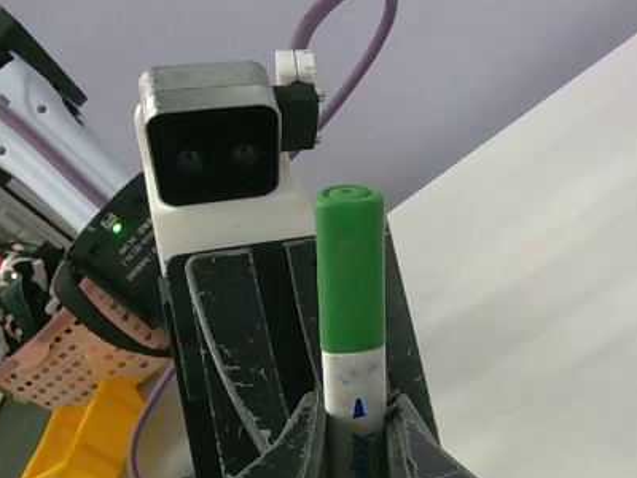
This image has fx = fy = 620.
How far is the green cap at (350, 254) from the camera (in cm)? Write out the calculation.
Real size ≈ 3.1 cm
Edges: (350, 185), (350, 352)
Apparent size = 352 - 185 = 167 px
Distance from the camera = focal length × real size / apparent size = 620 × 3.1 / 167 = 11.5 cm
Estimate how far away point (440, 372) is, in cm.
56.0
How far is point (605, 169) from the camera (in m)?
0.581
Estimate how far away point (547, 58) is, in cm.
74.2
